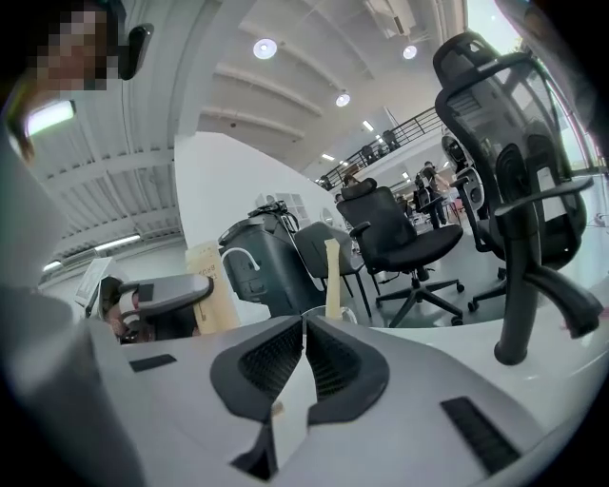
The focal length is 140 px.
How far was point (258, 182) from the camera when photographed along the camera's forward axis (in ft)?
7.997

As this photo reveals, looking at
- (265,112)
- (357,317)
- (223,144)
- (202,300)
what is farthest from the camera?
(265,112)

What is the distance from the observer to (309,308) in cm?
103.1

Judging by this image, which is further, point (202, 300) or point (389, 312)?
point (389, 312)

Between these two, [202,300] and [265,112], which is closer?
[202,300]

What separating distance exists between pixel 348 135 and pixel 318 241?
19.109ft

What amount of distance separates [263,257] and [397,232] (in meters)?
1.035

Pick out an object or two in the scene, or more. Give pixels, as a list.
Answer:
- cup [344,314]

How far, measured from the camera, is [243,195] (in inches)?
83.01

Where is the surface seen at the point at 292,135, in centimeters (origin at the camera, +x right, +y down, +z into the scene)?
(-54.1, -455.7, 513.4)

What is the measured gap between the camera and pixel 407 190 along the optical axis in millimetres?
4729

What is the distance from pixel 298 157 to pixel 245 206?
16.851 feet

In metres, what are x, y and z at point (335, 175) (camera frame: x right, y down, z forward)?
(1.289, -2.998, 5.790)

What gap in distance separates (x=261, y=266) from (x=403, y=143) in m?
5.739

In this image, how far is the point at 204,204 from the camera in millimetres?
1174

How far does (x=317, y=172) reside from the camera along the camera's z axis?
6.283 m

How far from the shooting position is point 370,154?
4.549 m

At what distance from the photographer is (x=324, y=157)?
5655 millimetres
